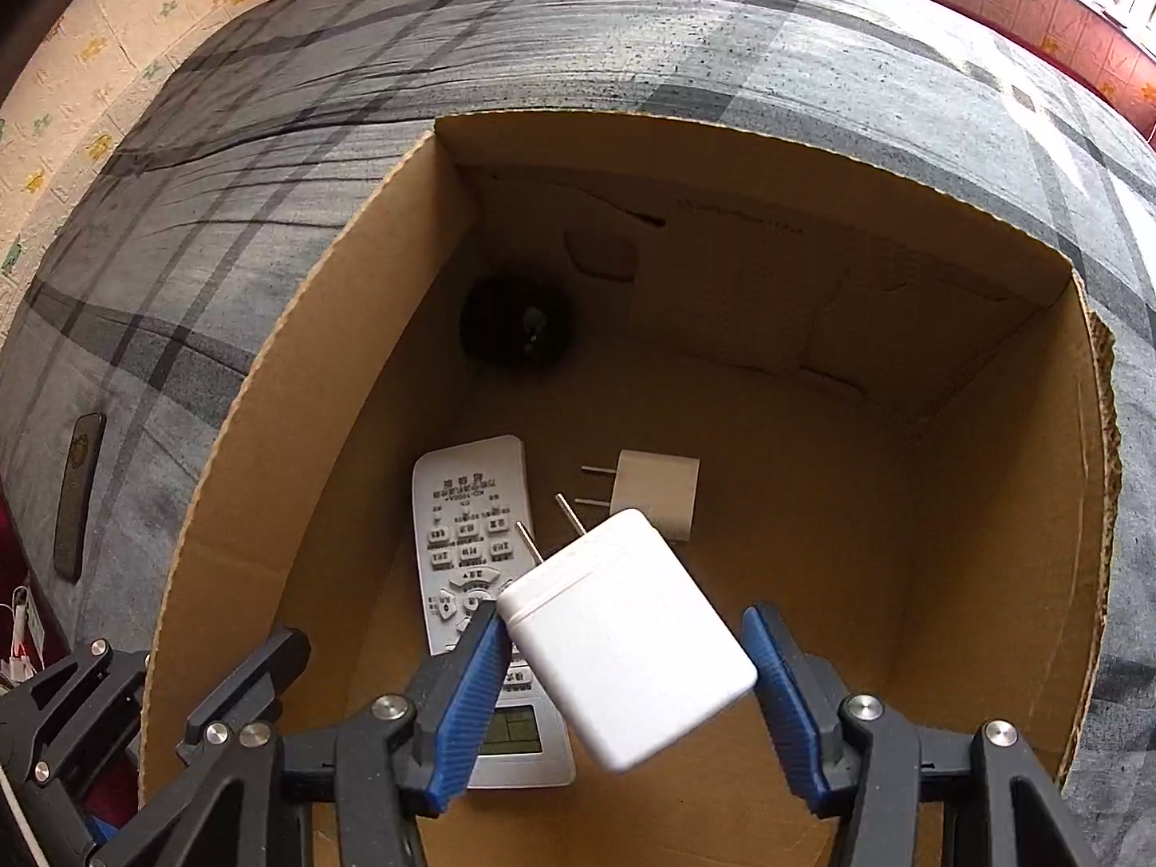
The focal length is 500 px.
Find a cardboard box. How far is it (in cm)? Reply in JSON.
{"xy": [879, 371], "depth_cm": 17.9}
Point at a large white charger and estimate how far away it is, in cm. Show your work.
Location: (613, 627)
Endpoints: (548, 694), (699, 589)
Size in the image = √((699 - 548)² + (694 - 589)²) = 184 px
True size ≈ 4.0 cm
Distance from the camera = focal length × true size / size in the image = 500 × 4.0 / 184 = 10.9 cm
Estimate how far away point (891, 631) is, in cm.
17.3
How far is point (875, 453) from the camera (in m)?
0.194
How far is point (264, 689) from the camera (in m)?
0.107
